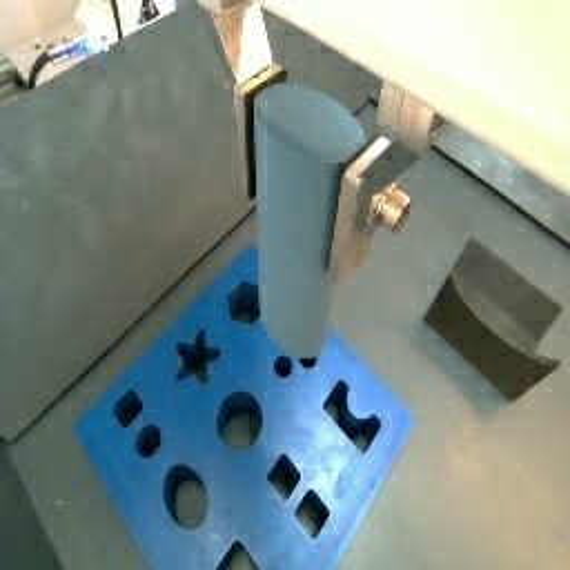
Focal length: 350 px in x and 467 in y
* **the blue board at (370, 457) camera range:** 12.7 inches
* **pixel (533, 199) depth from viewpoint:** 21.7 inches
* **3D dist pixel (533, 199) to the blue board at (370, 457):** 17.9 inches
* **pixel (252, 225) depth estimate:** 19.5 inches
